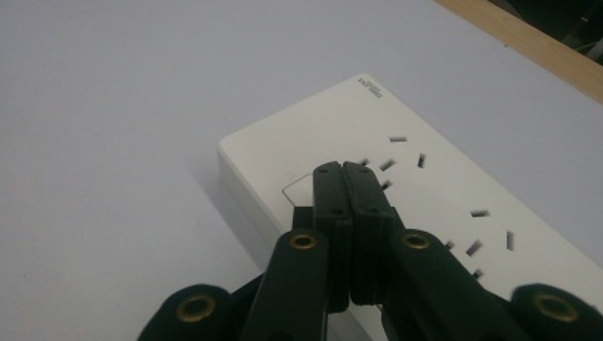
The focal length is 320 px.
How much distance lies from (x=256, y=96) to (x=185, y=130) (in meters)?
0.044

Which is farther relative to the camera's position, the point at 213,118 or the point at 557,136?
the point at 557,136

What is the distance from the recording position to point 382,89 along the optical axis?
15.9cm

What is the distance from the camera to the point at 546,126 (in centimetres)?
19.7

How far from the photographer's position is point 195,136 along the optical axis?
16.2cm

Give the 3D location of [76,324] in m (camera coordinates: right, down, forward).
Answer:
(-0.077, 0.052, 0.110)

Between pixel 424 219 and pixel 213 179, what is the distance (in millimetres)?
93

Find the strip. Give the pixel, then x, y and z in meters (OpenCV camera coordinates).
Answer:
(436, 185), at (0.055, 0.006, 0.129)

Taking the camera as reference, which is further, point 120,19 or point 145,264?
point 120,19

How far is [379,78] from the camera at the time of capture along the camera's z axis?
0.204 m

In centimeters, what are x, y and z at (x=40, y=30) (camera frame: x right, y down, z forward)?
(-15.6, -8.4, 19.3)

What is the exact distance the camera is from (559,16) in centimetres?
141.5

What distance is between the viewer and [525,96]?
0.212m

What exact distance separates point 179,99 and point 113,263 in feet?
0.298

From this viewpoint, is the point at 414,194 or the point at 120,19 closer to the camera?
the point at 414,194

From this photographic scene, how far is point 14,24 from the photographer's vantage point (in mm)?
193

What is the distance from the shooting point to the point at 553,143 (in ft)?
0.620

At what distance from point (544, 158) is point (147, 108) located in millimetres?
222
